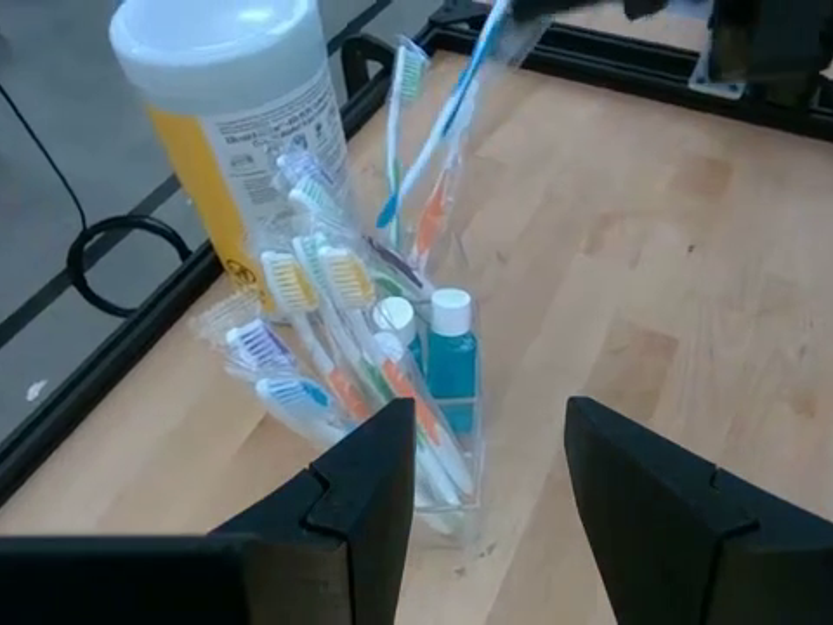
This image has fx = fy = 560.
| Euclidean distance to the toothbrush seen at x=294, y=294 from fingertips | 15 centimeters. |
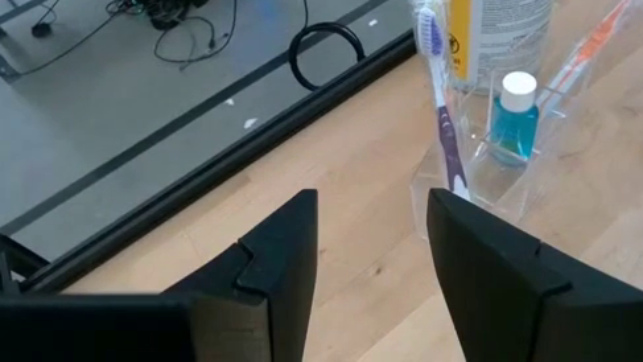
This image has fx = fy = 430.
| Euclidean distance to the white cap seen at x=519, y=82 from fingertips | 24 centimeters. |
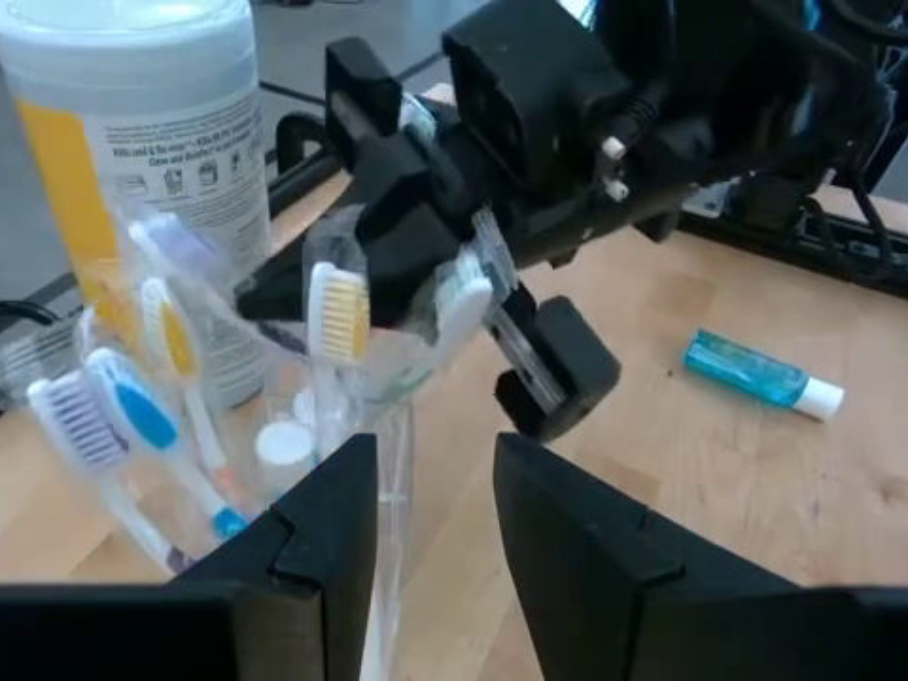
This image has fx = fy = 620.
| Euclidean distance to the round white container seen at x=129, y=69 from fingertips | 20 centimeters. |
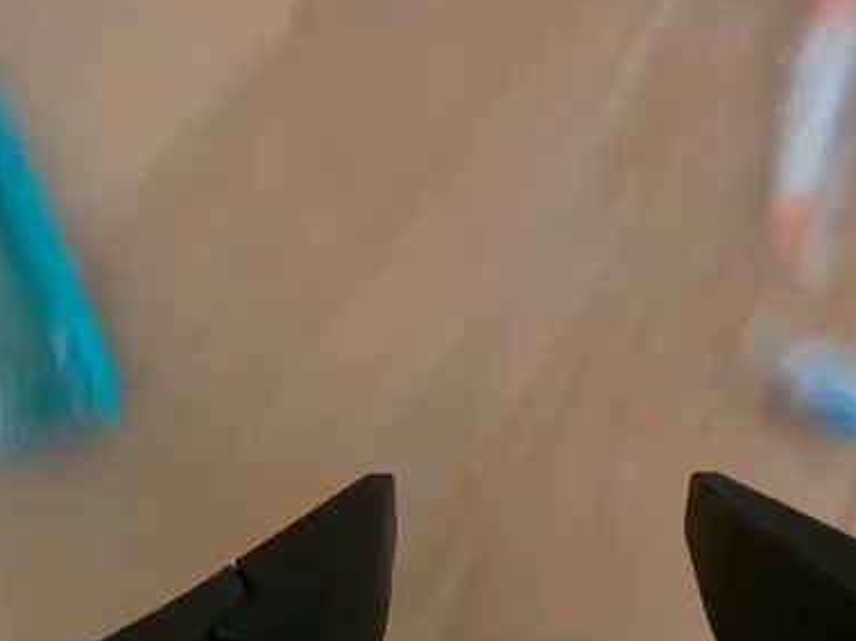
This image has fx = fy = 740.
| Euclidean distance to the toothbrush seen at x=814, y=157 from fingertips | 15 centimeters. |
